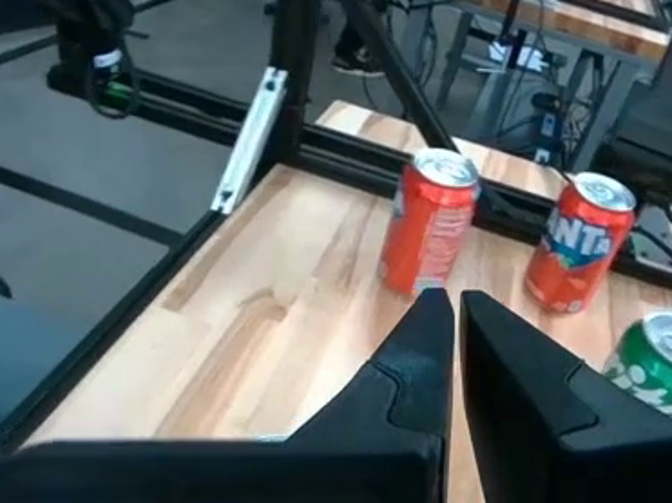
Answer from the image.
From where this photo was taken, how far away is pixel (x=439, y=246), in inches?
18.8
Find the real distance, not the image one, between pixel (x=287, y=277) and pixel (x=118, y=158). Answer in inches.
69.3
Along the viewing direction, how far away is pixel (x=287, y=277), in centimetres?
52.0
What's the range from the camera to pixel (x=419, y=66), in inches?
64.5
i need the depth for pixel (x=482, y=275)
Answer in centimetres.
56.0
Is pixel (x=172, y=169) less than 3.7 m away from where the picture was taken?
Yes
